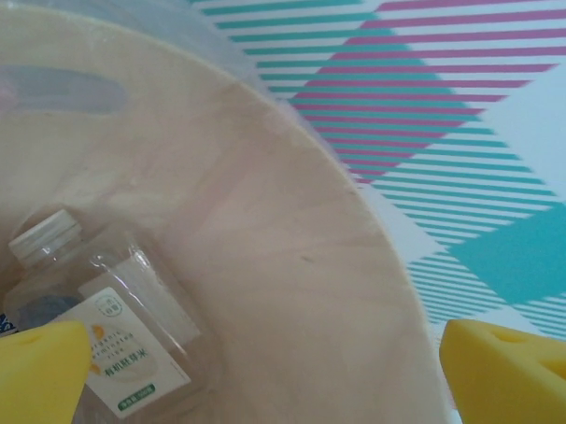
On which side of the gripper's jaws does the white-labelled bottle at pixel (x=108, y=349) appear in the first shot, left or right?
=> Left
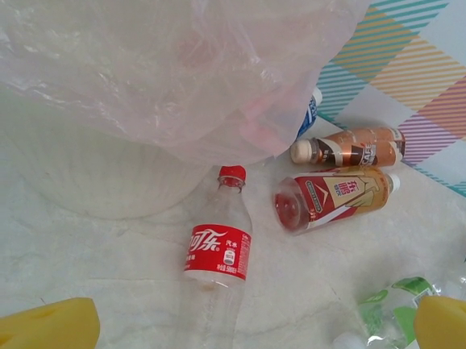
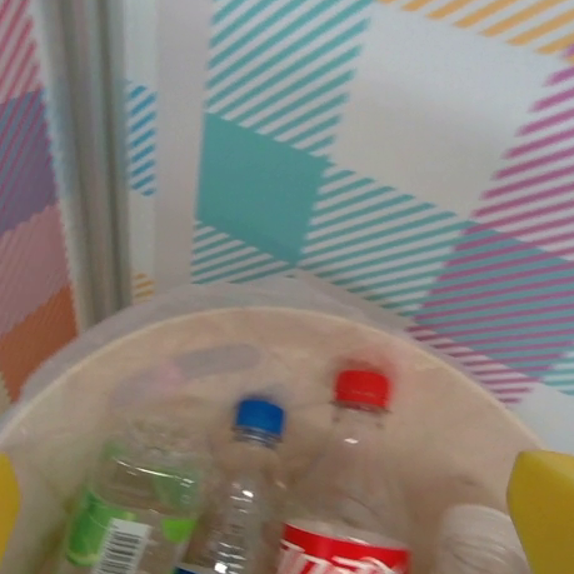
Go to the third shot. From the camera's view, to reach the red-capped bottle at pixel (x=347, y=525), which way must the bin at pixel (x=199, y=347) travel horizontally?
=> Right
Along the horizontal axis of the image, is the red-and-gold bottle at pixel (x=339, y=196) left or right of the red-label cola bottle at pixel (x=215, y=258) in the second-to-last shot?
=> Right
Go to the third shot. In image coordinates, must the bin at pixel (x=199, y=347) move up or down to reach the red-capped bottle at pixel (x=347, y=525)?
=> Down
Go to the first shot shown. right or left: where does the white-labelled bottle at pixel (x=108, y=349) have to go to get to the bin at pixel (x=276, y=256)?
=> Right
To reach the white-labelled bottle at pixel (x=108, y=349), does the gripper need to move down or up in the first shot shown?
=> Down
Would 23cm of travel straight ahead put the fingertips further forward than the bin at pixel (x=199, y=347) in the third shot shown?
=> Yes
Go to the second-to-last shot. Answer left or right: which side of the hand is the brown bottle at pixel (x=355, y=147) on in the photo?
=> Right
